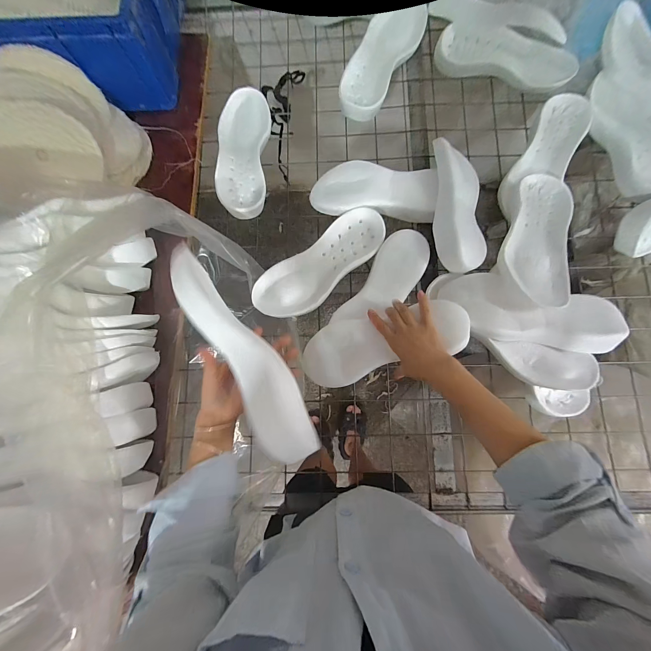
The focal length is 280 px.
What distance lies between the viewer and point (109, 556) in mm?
365

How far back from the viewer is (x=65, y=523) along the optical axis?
1.184ft

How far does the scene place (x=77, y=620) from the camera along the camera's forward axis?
335 millimetres

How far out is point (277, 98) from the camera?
680 mm

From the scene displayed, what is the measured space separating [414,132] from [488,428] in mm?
623

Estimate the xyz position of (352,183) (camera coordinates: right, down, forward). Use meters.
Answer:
(0.056, -0.290, 0.575)

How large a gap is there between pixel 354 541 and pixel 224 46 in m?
1.179

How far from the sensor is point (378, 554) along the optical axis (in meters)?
0.271

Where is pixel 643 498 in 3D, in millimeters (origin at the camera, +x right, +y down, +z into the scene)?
(565, 306, 501)

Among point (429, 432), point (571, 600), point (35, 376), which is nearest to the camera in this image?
point (571, 600)

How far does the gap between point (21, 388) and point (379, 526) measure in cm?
51.1

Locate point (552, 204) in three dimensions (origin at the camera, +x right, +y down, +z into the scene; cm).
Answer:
(43.6, -23.2, 54.2)

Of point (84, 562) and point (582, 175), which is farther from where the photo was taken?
point (582, 175)

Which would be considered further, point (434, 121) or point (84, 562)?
point (434, 121)

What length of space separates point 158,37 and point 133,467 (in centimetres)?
82.1

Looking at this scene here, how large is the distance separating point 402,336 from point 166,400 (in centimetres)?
45.2

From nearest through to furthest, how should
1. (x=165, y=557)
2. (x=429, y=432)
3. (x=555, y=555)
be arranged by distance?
(x=555, y=555)
(x=165, y=557)
(x=429, y=432)

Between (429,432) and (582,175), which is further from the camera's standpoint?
(582,175)

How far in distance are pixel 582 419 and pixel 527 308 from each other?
478 mm

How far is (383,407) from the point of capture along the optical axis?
1.269m

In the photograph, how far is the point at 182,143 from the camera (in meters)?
0.615

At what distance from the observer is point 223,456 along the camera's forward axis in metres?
0.368

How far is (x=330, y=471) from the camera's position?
0.788 m
